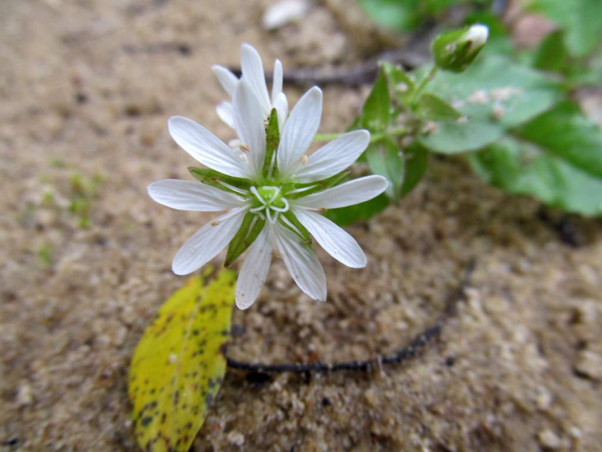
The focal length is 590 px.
the white flower at (269, 194) width (real) (millimetres):
15
